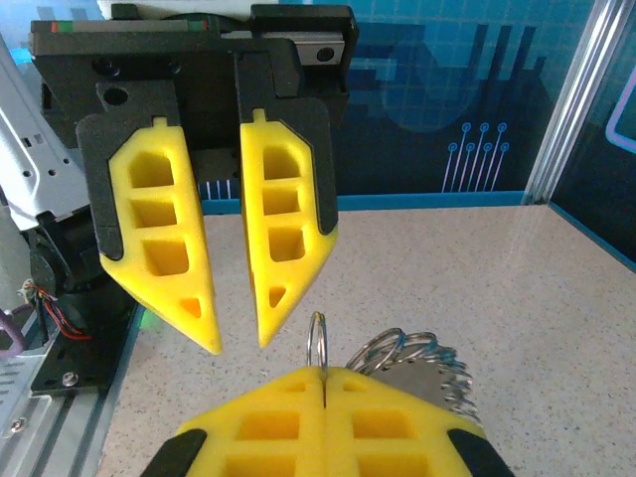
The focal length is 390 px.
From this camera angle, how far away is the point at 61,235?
344 millimetres

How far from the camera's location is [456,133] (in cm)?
74.2

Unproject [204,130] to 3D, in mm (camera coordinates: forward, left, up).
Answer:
(138, 41, 40)

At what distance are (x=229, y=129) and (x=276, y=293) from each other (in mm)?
66

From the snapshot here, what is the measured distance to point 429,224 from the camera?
68.1 centimetres

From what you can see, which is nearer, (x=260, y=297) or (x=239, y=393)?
(x=260, y=297)

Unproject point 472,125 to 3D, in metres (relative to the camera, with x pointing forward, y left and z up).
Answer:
(0.737, -0.292, 0.223)

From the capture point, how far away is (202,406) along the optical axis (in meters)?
0.37

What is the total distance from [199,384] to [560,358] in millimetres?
400

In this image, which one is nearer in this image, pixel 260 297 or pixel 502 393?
pixel 260 297

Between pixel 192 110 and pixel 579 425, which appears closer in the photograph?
pixel 192 110

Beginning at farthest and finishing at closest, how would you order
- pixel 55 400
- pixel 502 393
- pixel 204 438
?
pixel 502 393 → pixel 55 400 → pixel 204 438

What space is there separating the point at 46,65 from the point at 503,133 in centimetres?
80.0

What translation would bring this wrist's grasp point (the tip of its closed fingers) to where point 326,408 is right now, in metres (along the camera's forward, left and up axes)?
(-0.023, 0.000, 0.005)

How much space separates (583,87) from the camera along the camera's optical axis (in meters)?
0.70

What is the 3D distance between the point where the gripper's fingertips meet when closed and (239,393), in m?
0.32

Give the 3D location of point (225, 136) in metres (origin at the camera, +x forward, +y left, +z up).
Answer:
(0.143, 0.035, 0.039)

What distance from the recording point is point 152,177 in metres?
0.11

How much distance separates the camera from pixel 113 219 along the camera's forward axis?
0.10m

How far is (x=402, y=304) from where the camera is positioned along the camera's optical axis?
50.4cm

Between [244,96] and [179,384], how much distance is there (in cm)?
35.4

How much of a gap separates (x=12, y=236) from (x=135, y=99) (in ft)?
2.10

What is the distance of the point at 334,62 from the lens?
13.7cm

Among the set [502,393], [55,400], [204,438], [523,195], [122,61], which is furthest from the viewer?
[523,195]

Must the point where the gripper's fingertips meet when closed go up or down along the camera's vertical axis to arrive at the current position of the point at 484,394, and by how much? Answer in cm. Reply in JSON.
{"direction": "down", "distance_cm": 12.1}

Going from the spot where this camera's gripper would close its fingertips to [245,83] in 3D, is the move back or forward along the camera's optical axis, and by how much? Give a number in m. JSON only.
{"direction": "forward", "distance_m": 0.018}

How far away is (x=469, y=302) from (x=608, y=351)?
6.37 inches
